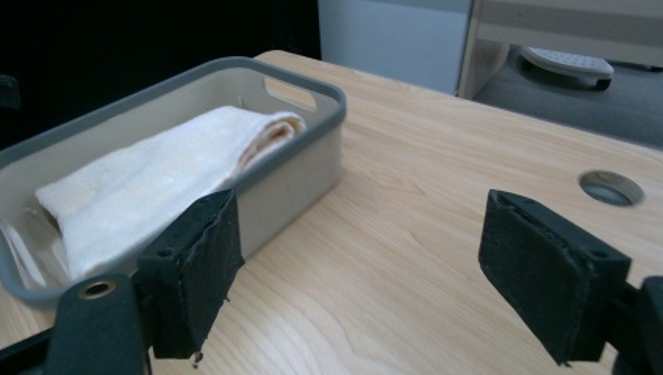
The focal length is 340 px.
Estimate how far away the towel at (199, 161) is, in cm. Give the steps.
Actual span ≈ 19.8 cm
Opposite edges: (62, 232), (293, 113)
Apparent span = sqrt((293 - 62)^2 + (232 - 113)^2) = 260 px
Distance from the camera = focal length * actual span / apparent span = 340 * 19.8 / 260 = 25.9 cm
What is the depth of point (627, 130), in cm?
126.5
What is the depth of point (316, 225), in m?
0.30
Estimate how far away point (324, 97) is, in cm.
31.9
